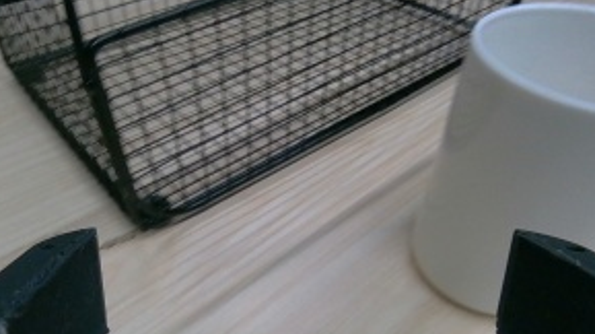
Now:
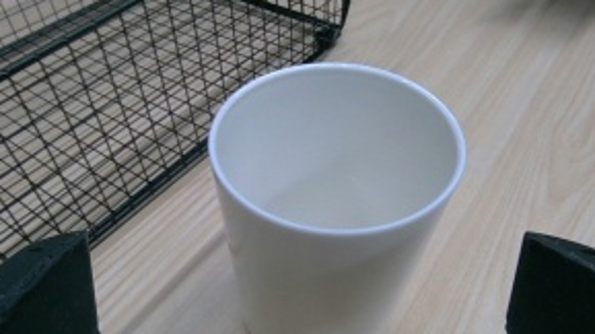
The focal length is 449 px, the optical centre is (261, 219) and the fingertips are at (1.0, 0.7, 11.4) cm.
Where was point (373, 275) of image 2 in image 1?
out of view
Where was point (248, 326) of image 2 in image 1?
[418, 261]
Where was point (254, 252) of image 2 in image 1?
[482, 142]
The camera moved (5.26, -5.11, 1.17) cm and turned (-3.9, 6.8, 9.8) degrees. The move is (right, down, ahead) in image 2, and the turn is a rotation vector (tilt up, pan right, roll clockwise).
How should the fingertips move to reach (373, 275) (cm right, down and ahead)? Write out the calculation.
In image 1: out of view, so can't triangulate
Depth by eye ~ 12.3 cm
Right of the camera = (x - centre x) * depth / focal length = (373 - 261) * 12.3 / 449 = 3.1 cm
Down from the camera = (y - centre y) * depth / focal length = (275 - 219) * 12.3 / 449 = 1.5 cm
From the fingertips = (right, down, depth) - fingertips = (3.1, 1.5, 12.3) - (1.0, 0.7, 11.4) = (2.1, 0.8, 0.9) cm
Between the fingers? maybe
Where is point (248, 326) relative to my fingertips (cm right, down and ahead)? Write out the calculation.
In image 1: (418, 261)
Lens distortion: small
Corrected for the turn = (418, 261) rotated by (3.9, -6.8, -9.8) degrees = (362, 208)
Parallax in y = 208 - 326 = -118 px
Pixels from centre = 208 - 219 = -11 px
Depth = (focal length * move down - pixels from centre * move ahead) / parallax = (449 * (-5.11) - (-11) * 1.17) / (-118) = (-2294.39 - (-12.87)) / (-118) = -2281.52 / (-118) = 19.3 cm
Right of the camera = (x - centre x) * depth / focal length = (248 - 261) * 19.3 / 449 = -0.6 cm
Down from the camera = (y - centre y) * depth / focal length = (326 - 219) * 19.3 / 449 = 4.6 cm
From the fingertips = (right, down, depth) - fingertips = (-0.6, 4.6, 19.3) - (1.0, 0.7, 11.4) = (-1.6, 3.9, 7.9) cm
Between the fingers? no
